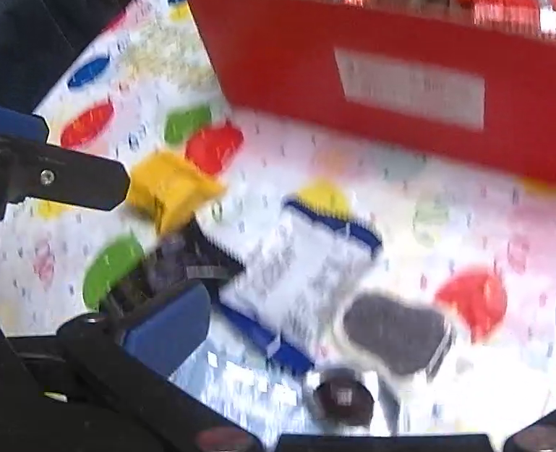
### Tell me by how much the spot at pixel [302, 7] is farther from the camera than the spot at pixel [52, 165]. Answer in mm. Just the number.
74

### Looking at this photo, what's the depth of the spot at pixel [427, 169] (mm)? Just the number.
299

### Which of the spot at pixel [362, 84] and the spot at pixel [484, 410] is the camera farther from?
spot at pixel [362, 84]

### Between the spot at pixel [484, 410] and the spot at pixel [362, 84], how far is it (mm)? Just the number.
176

